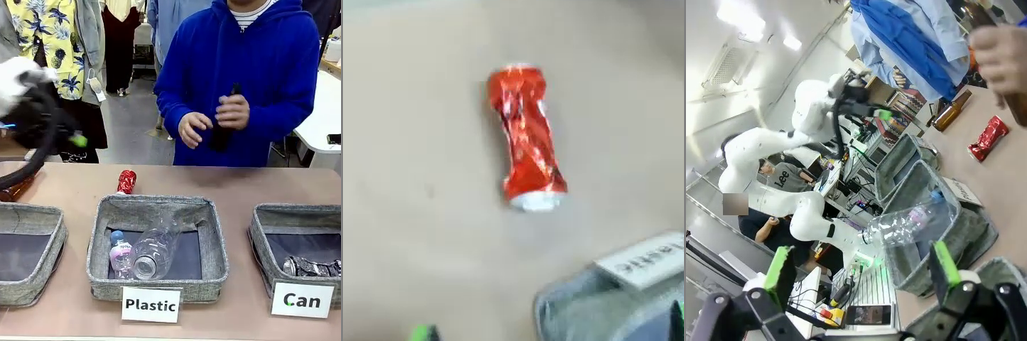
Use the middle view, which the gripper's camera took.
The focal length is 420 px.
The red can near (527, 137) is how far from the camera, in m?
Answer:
0.362 m
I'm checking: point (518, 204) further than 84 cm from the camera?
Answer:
no
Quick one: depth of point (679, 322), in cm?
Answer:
12.0 cm
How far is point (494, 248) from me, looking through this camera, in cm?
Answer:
37.2 cm
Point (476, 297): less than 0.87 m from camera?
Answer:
yes
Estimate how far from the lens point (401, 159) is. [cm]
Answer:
36.3 cm
